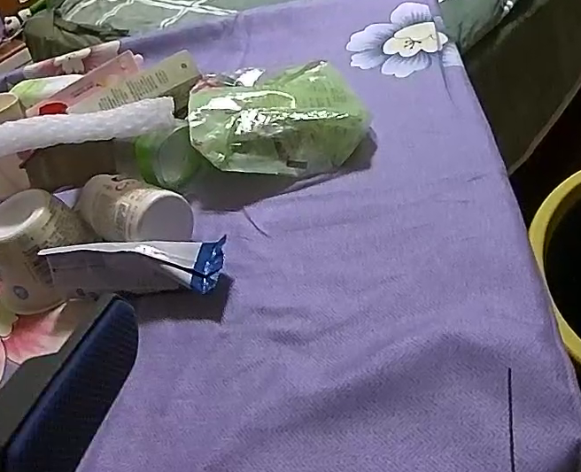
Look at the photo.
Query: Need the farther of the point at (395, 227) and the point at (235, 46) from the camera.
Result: the point at (235, 46)
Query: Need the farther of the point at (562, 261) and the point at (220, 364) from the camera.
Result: the point at (562, 261)
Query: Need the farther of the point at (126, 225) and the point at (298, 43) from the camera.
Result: the point at (298, 43)
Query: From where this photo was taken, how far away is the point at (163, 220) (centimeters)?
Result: 33.4 centimeters
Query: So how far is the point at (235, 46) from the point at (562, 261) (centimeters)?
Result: 42.2 centimeters
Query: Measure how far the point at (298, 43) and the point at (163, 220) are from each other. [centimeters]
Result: 31.0 centimeters
